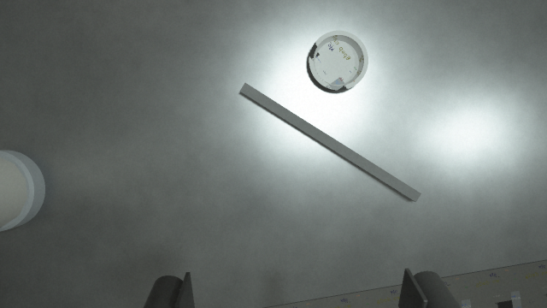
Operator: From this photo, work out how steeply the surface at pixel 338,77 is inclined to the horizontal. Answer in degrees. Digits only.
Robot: 0
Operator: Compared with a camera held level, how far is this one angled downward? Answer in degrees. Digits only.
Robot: 89
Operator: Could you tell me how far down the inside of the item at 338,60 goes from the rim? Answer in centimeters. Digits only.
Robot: 0.9
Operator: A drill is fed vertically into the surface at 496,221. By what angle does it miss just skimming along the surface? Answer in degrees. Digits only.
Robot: 90
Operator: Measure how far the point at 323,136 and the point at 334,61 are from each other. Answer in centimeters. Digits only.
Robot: 8.8
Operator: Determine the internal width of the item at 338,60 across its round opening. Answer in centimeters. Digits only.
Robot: 5.7
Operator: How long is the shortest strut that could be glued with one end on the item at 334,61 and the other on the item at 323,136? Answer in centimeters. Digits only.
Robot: 4.3
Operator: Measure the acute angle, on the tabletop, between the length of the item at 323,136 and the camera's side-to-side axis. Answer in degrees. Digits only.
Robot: 32
